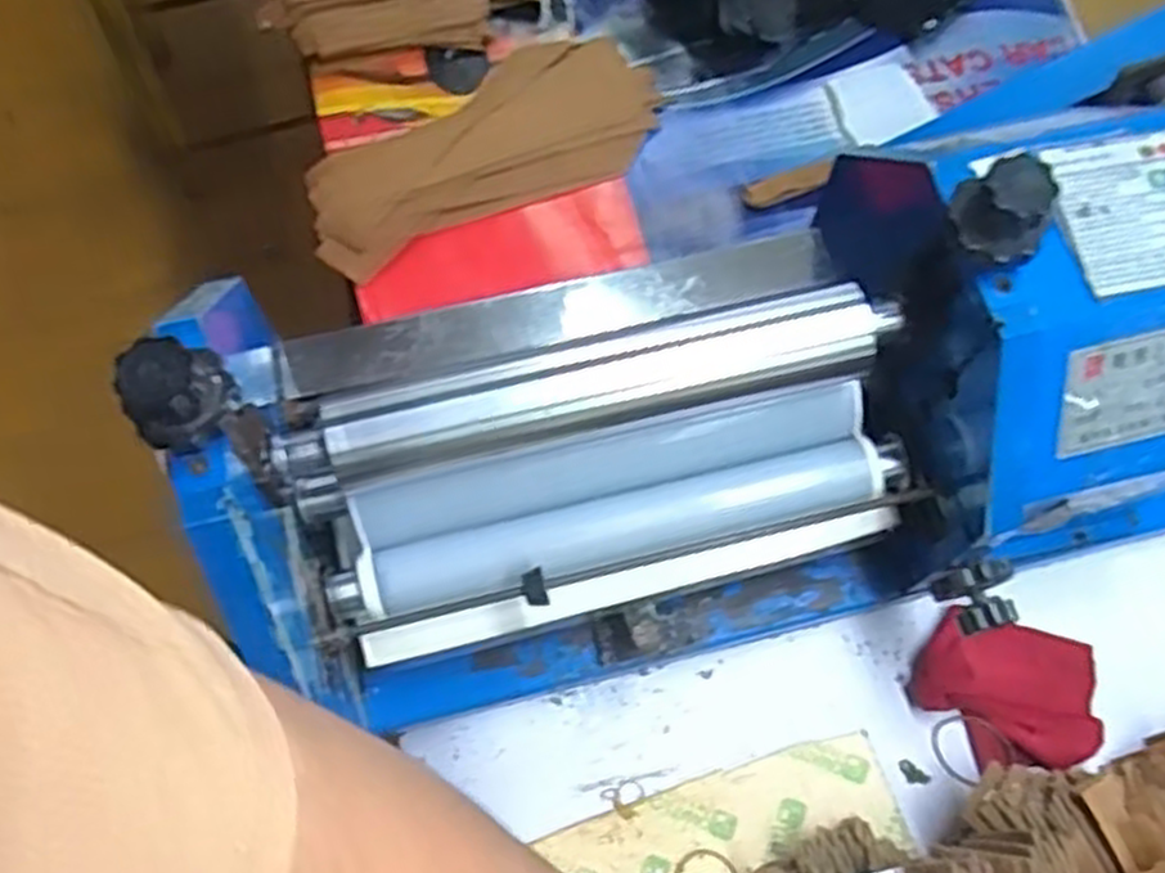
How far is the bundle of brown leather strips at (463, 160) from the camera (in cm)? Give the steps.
Edges: (314, 217), (653, 78)
True span ≈ 26.0 cm
Span in pixels = √((653 − 314)² + (217 − 78)²) = 366 px
Focal length ≈ 980 px
Depth = focal length × true span / span in pixels = 980 × 26.0 / 366 = 69.6 cm
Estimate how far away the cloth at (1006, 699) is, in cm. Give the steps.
Edges: (906, 689), (1096, 689)
True span ≈ 11.4 cm
Span in pixels = 1096 − 906 = 190 px
Depth = focal length × true span / span in pixels = 980 × 11.4 / 190 = 58.8 cm
